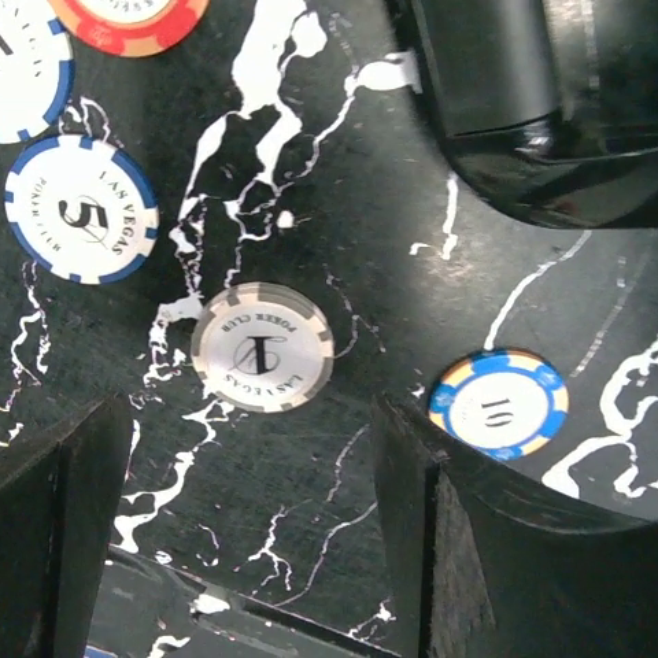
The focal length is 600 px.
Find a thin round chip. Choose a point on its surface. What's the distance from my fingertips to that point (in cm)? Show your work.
Where the fingertips would meet: at (246, 405), depth ≈ 14.9 cm
Thin round chip: at (81, 199), depth ≈ 15.2 cm
Forward = object depth − fingertip depth = 15.2 − 14.9 = 0.3 cm
Right of the fingertips ≈ -4.3 cm
Down from the fingertips ≈ -5.2 cm
Total distance = √(forward² + right² + down²) = √(0.3² + (-4.3)² + (-5.2)²) = 6.8 cm
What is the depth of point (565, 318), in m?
0.163
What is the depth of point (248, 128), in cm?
14.3
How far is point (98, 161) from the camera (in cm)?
14.7
